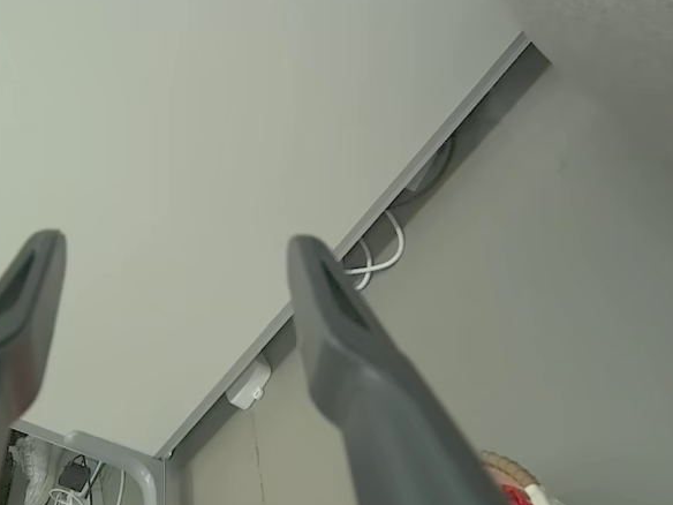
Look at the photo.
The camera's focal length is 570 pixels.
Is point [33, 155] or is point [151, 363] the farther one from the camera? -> point [151, 363]
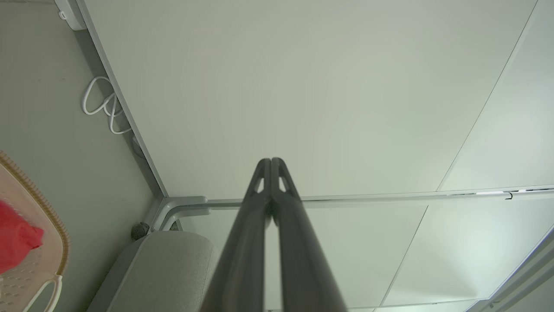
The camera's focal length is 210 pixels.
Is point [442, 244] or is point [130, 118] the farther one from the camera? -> point [442, 244]
